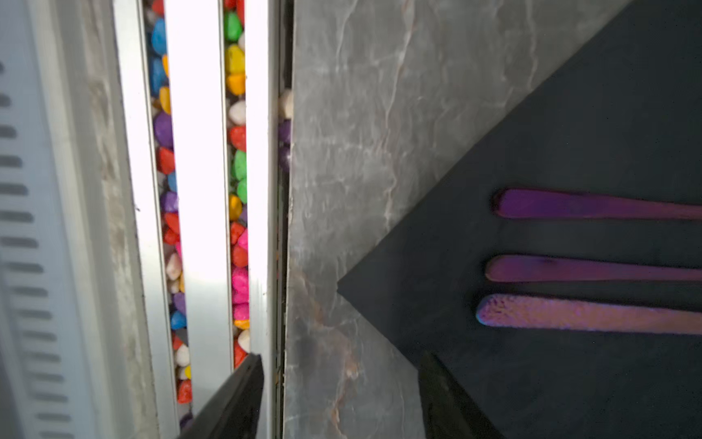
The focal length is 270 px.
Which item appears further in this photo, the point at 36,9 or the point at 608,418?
the point at 608,418

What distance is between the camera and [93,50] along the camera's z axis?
0.094 metres

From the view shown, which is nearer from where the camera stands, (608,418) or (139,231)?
(139,231)

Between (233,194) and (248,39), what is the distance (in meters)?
0.057

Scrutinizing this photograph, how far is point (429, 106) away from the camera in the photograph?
104mm

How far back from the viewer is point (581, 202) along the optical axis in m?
0.110

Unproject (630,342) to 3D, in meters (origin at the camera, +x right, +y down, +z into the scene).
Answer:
(0.125, 0.052, 0.129)

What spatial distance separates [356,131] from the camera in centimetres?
10.5

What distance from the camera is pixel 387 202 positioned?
0.112 m

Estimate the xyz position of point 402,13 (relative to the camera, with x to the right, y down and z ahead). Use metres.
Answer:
(0.018, -0.068, 0.096)

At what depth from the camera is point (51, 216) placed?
0.108 metres

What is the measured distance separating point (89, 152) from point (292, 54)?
0.088m

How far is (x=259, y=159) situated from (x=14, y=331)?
0.136 metres

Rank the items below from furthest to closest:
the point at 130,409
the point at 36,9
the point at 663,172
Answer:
the point at 130,409 > the point at 663,172 > the point at 36,9

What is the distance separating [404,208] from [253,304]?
78 mm

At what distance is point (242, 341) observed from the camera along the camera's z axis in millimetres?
130

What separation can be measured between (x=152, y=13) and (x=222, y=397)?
0.414ft

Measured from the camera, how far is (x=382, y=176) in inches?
4.30

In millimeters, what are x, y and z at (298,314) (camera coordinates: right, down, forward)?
(-24, 39, 122)

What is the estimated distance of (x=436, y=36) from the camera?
0.098 metres

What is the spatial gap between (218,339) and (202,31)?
0.121 m

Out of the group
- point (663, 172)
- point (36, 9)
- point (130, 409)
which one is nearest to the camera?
point (36, 9)
